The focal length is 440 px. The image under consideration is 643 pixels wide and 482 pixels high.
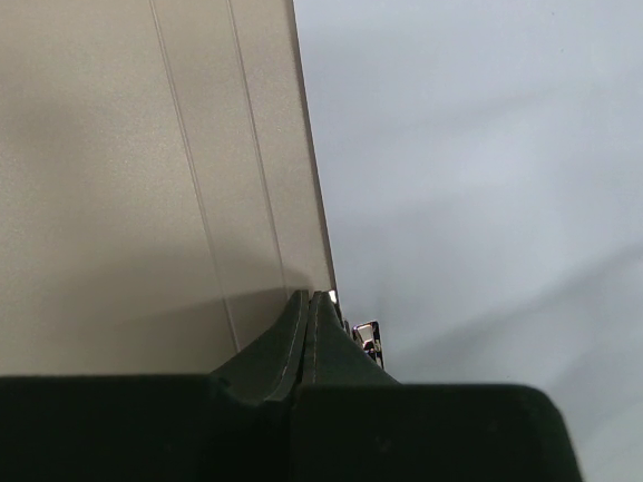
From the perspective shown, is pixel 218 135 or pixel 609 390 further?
pixel 609 390

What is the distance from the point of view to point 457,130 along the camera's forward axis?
0.161 m

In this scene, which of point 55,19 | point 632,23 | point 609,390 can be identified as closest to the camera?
point 55,19

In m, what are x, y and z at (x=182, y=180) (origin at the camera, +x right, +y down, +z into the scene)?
(-0.040, -0.017, 0.126)

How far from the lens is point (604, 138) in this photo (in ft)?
0.635

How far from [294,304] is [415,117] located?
78 millimetres

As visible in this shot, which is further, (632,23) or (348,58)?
(632,23)

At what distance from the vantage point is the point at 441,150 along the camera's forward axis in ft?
0.524

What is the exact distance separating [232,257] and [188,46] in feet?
0.202

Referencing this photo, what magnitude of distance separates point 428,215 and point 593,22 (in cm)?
11.0

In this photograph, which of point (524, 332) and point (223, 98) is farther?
point (524, 332)

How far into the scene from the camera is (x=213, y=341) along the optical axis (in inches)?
5.47

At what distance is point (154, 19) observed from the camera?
11.7 cm

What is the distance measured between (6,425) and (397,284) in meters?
0.141

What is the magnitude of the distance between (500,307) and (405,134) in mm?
89

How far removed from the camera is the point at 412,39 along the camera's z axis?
0.482ft

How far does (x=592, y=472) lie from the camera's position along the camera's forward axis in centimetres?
24.2

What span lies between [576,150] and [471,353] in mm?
100

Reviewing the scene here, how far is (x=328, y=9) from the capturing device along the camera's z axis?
0.440 ft

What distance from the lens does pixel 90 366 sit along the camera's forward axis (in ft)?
0.413

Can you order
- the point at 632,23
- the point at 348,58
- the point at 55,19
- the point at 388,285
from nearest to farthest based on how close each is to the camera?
the point at 55,19, the point at 348,58, the point at 388,285, the point at 632,23

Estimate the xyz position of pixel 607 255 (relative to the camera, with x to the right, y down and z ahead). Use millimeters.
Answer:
(141, 7, 210)

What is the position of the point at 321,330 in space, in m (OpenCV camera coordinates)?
(0.000, 0.021, 0.104)
